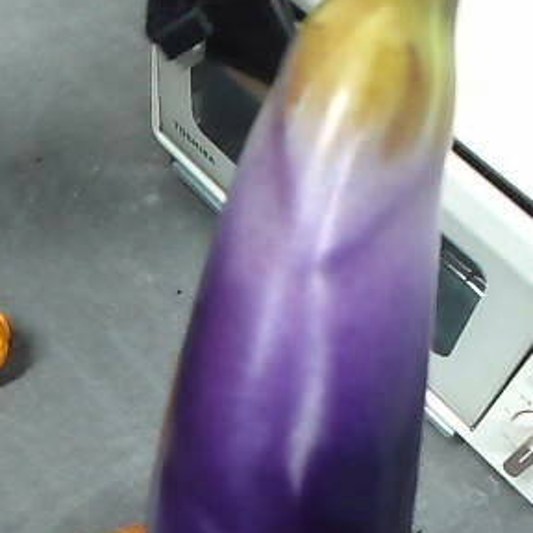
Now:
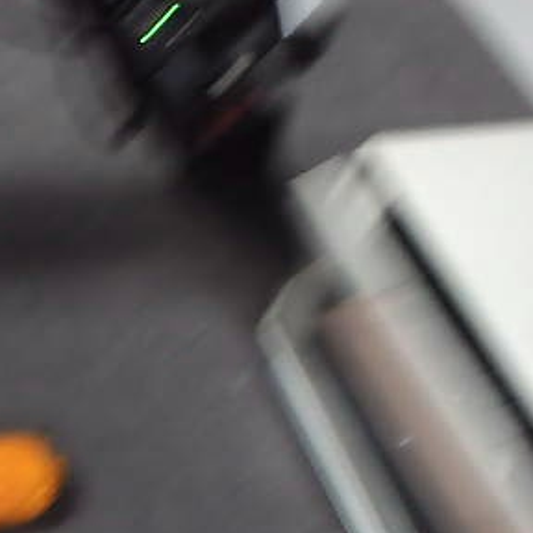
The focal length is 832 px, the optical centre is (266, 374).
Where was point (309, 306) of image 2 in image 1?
[182, 98]
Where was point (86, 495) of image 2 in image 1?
[38, 341]
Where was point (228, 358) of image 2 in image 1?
[134, 184]
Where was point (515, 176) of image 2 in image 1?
out of view
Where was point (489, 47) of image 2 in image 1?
out of view
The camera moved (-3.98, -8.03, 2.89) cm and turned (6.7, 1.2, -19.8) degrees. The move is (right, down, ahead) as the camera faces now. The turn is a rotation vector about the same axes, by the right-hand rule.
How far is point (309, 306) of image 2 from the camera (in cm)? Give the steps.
In image 1: (182, 98)
Lens distortion: small
Without the rotation = (182, 98) rotated by (-6.7, -1.2, 19.8) degrees = (247, 186)
Disparity in y = 186 - 306 = -120 px
Pixels from centre = 186 - 374 = -188 px
Depth = (focal length * move down - pixels from centre * move ahead) / disparity = (832 * (-8.03) - (-188) * 2.89) / (-120) = (-6680.96 - (-543.32)) / (-120) = -6137.64 / (-120) = 51.1 cm
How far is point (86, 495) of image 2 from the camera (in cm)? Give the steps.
In image 1: (38, 341)
Lens distortion: small
Without the rotation = (38, 341) rotated by (-6.7, -1.2, 19.8) degrees = (28, 358)
Disparity in y = 358 - 495 = -137 px
Pixels from centre = 358 - 374 = -16 px
Depth = (focal length * move down - pixels from centre * move ahead) / disparity = (832 * (-8.03) - (-16) * 2.89) / (-137) = (-6680.96 - (-46.24)) / (-137) = -6634.72 / (-137) = 48.4 cm
